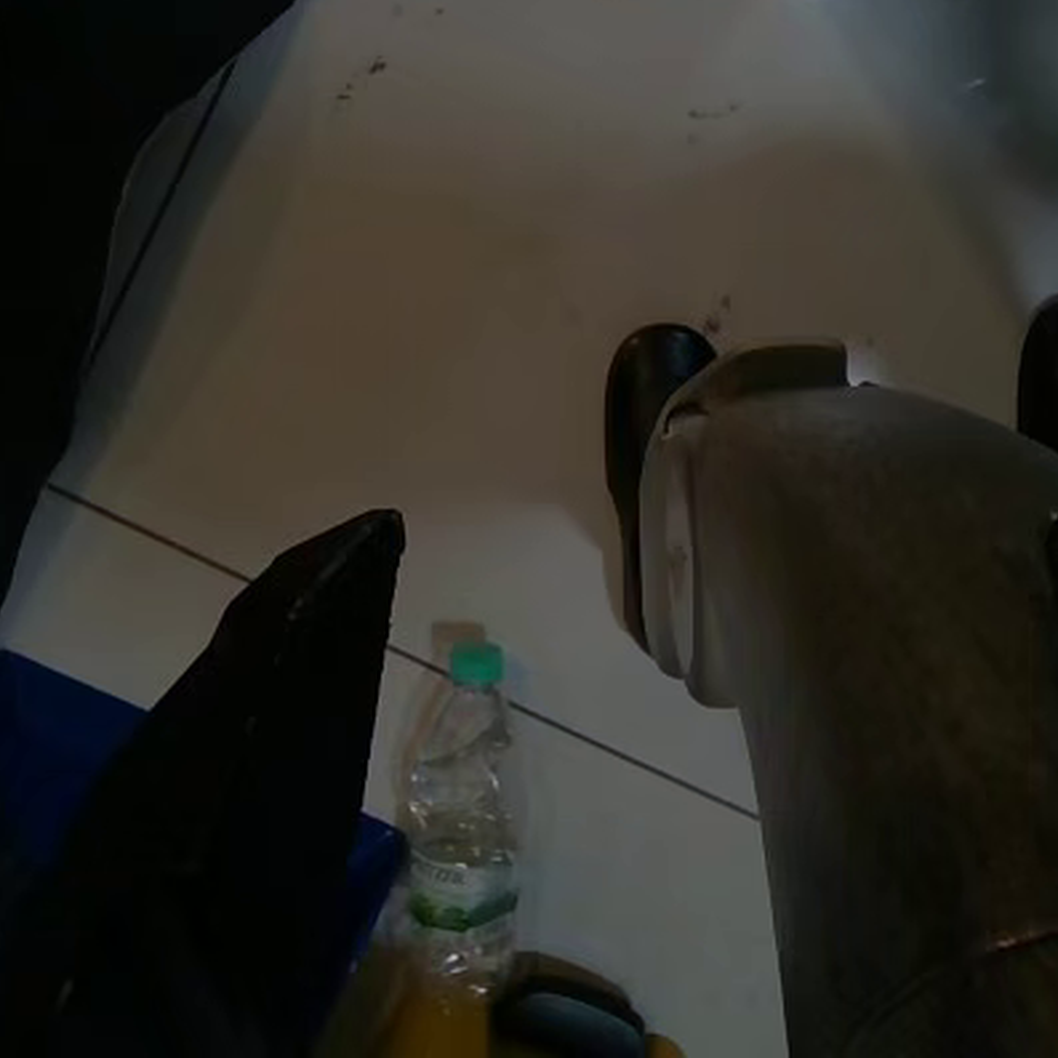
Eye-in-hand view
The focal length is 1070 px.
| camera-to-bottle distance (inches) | 22.3 |
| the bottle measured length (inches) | 7.5 |
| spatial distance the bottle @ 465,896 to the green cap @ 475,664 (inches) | 4.8 |
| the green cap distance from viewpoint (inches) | 23.1 |
